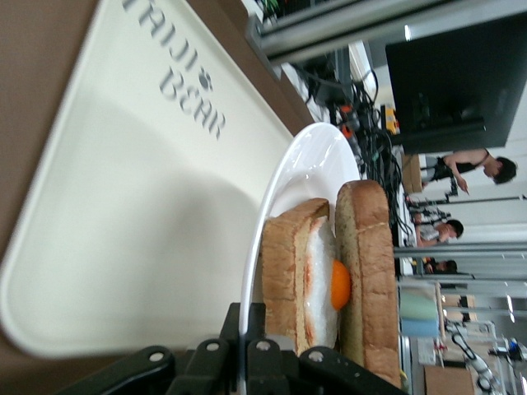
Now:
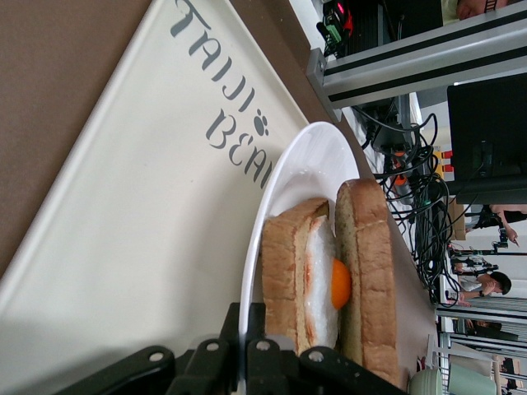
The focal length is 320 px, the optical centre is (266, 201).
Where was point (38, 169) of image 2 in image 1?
[43, 109]
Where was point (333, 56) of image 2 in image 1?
[270, 19]
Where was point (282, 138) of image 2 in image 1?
[227, 95]
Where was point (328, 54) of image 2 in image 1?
[266, 18]
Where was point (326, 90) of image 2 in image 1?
[264, 51]
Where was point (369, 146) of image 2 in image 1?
[312, 100]
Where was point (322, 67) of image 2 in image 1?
[258, 30]
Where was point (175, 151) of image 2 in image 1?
[137, 99]
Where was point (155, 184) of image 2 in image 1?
[124, 123]
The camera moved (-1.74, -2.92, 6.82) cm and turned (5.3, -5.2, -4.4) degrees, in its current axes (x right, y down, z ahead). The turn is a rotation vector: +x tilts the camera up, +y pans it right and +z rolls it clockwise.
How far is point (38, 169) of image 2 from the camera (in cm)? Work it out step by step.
Match in image 1: (43, 109)
Lens distortion: small
Corrected for the turn = (43, 109) rotated by (-5.3, 5.2, 4.4) degrees = (94, 130)
Disparity in x = 94 - 38 = 56 px
Pixels from centre = 94 - 266 = -172 px
Depth = (focal length × move right - pixels from centre × move ahead) / disparity = (320 × (-1.74) - (-172) × 6.82) / 56 = (-556.8 - (-1173.04)) / 56 = 616.24 / 56 = 11.0 cm
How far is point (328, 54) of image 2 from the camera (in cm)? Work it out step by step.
Match in image 1: (266, 18)
Lens distortion: small
Corrected for the turn = (266, 18) rotated by (-5.3, 5.2, 4.4) degrees = (307, 56)
Disparity in x = 307 - 328 = -21 px
Pixels from centre = 307 - 266 = 41 px
Depth = (focal length × move right - pixels from centre × move ahead) / disparity = (320 × (-1.74) - 41 × 6.82) / (-21) = (-556.8 - 279.62) / (-21) = -836.42 / (-21) = 39.8 cm
